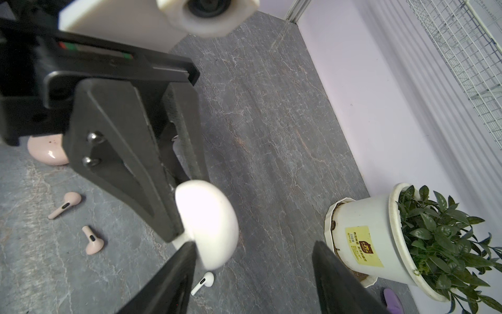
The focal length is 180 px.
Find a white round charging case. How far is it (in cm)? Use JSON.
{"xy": [209, 223], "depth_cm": 8.2}
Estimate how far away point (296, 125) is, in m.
0.46
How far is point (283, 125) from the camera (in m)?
0.43
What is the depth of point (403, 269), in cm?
26.6
